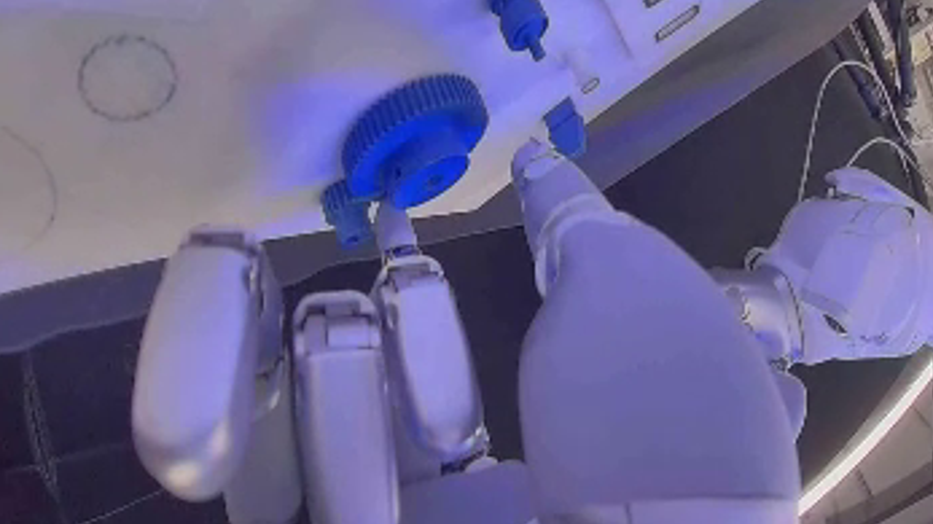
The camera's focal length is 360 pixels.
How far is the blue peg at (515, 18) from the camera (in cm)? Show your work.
Physical span ~ 1.4 cm
Opposite edges: (497, 27), (541, 6)
Span in the image = sqrt((541 - 497)**2 + (27 - 6)**2) = 49 px
Depth = focal length * physical span / span in the image = 360 * 1.4 / 49 = 10.3 cm
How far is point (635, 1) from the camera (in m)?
0.12
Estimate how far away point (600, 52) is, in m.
0.17
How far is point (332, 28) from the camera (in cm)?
8.0
